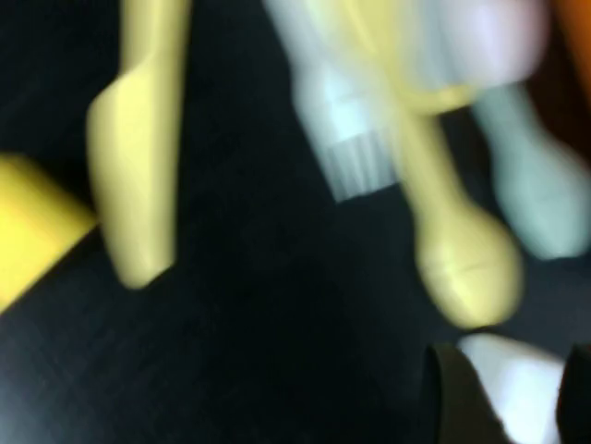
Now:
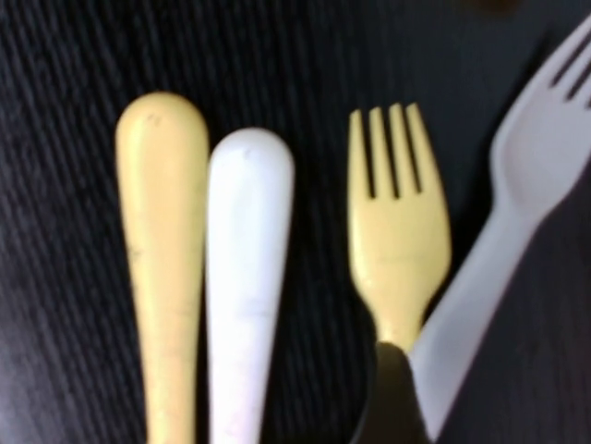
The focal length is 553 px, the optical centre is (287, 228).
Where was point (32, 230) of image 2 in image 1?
out of view
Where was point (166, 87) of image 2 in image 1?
out of view
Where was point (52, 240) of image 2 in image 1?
out of view
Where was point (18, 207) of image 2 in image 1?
out of view
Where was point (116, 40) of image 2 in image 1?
out of view
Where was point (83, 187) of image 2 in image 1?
out of view
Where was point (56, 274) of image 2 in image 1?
out of view
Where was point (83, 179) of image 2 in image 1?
out of view
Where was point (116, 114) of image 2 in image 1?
out of view
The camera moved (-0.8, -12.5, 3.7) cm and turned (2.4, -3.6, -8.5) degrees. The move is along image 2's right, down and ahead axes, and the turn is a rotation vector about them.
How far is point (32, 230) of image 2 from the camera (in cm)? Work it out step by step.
Same point in image 1: out of view, so can't triangulate
Estimated depth ~ 14.5 cm
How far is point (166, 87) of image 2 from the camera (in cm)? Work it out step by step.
Same point in image 1: out of view, so can't triangulate
Estimated depth ~ 14.1 cm
